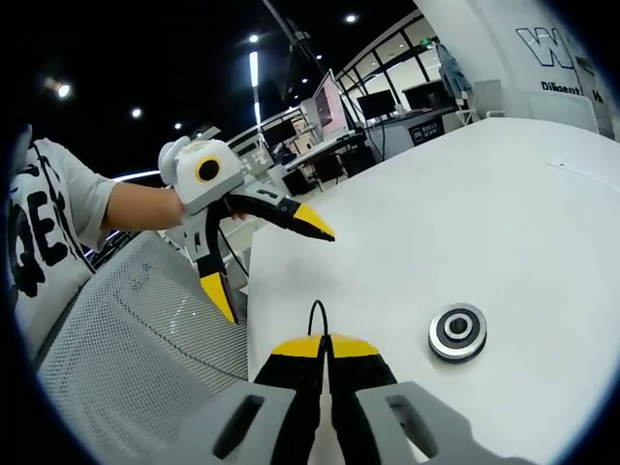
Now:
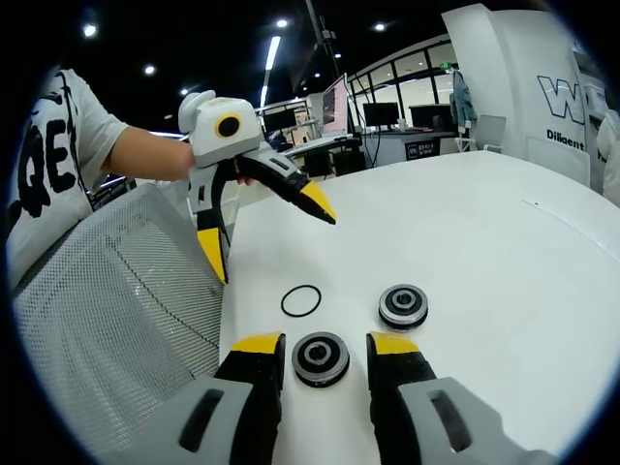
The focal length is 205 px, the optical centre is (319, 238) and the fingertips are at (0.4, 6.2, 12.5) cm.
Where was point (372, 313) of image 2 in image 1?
[419, 340]
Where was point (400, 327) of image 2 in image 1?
[455, 362]
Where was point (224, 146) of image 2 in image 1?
[209, 190]
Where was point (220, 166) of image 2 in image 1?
[210, 208]
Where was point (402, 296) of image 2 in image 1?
[456, 322]
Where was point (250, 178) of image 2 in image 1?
[243, 213]
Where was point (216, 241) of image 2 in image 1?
[219, 286]
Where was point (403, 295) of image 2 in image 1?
[457, 321]
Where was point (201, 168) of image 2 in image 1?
[192, 214]
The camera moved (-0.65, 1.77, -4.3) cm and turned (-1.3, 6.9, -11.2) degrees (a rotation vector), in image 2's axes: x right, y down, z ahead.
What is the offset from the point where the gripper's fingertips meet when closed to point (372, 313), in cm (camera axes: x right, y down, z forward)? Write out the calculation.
Match in image 1: (419, 340)
Lens distortion: too large to triangulate
Depth ≈ 17.2 cm
Right of the camera ≈ 4.8 cm
Down from the camera ≈ 6.8 cm
From the fingertips = (right, down, depth) - fingertips = (4.8, 6.8, 17.2) - (0.4, 6.2, 12.5) = (4.4, 0.6, 4.7) cm
Between the fingers? no
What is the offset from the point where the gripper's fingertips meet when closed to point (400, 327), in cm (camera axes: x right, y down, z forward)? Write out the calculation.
Match in image 1: (455, 362)
Lens distortion: too large to triangulate
Depth ≈ 14.2 cm
Right of the camera ≈ 6.4 cm
Down from the camera ≈ 7.1 cm
From the fingertips = (right, down, depth) - fingertips = (6.4, 7.1, 14.2) - (0.4, 6.2, 12.5) = (6.0, 0.9, 1.7) cm
Between the fingers? no
